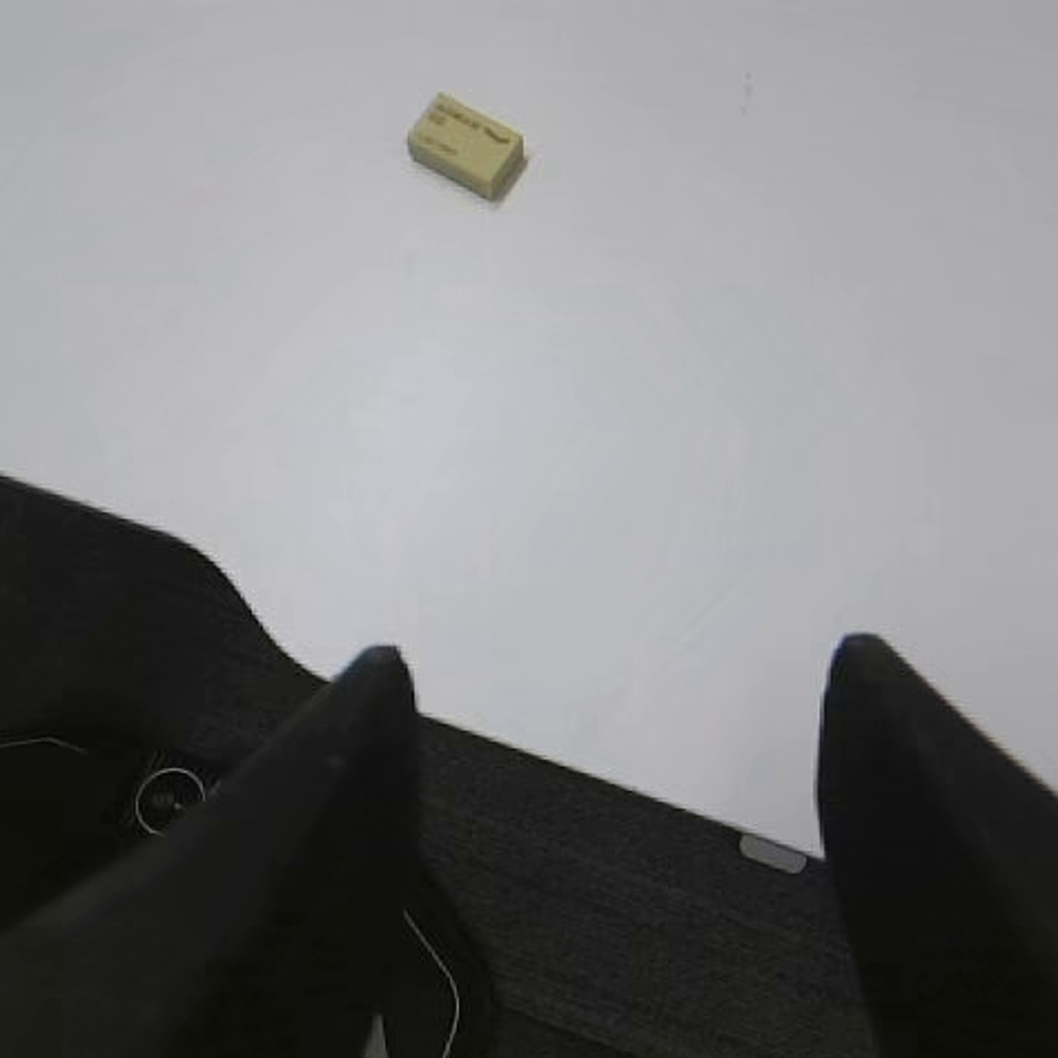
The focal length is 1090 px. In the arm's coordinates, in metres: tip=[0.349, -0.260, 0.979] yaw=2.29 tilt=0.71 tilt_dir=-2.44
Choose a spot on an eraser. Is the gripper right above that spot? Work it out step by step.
Eraser: pixel (466, 145)
Going straight down, the gripper lands at: (605, 776)
Offset right in the image ~ -0.043 m
Offset up in the image ~ 0.195 m
Image right, in the arm's axes = (cos(yaw), sin(yaw)) = (cos(2.29), sin(2.29)) = (-0.659, 0.752)
Image up, in the arm's axes = (-sin(yaw), cos(yaw)) = (-0.752, -0.659)
Move = offset right * image right + offset up * image up = -0.043 * (-0.659, 0.752) + 0.195 * (-0.752, -0.659) = (-0.118, -0.161) m
Goal = tip + move = (0.349, -0.260) + (-0.118, -0.161) = (0.231, -0.421) m
Length of the move = sqrt((-0.118)**2 + (-0.161)**2) = 0.200 m
Lined up (within 0.02 m)? 0.200 >= 0.02, so no
